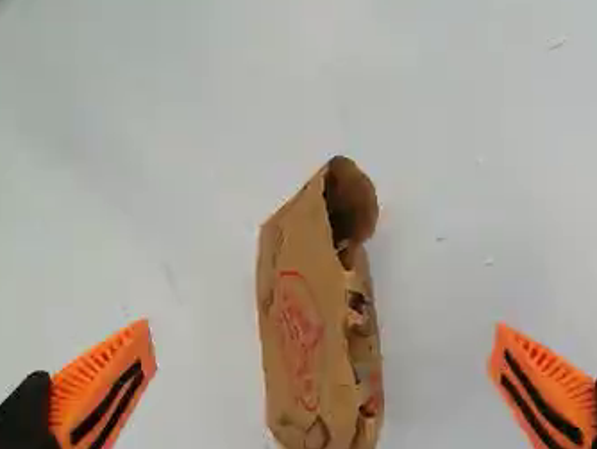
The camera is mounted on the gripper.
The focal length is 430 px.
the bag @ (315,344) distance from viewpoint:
48.1 centimetres
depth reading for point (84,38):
87.1 centimetres
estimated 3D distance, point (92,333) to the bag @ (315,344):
48.2 centimetres
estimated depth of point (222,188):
78.7 centimetres
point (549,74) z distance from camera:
75.9 centimetres
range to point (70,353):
76.3 centimetres
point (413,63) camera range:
79.0 centimetres
